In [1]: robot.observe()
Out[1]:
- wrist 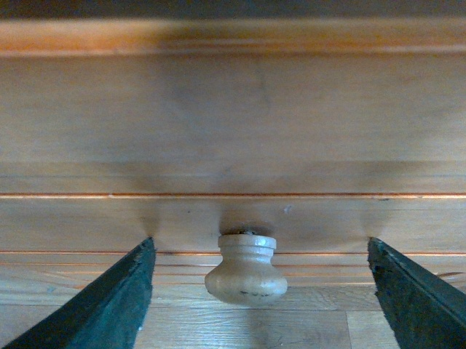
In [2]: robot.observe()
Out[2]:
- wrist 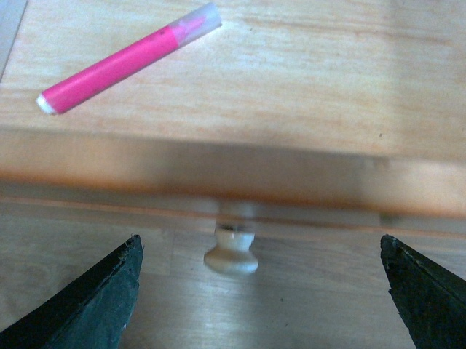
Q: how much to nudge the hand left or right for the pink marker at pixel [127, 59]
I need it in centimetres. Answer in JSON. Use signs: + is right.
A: {"right_cm": -7.4}
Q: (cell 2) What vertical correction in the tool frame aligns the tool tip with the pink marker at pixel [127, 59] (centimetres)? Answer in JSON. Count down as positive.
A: {"down_cm": -4.4}
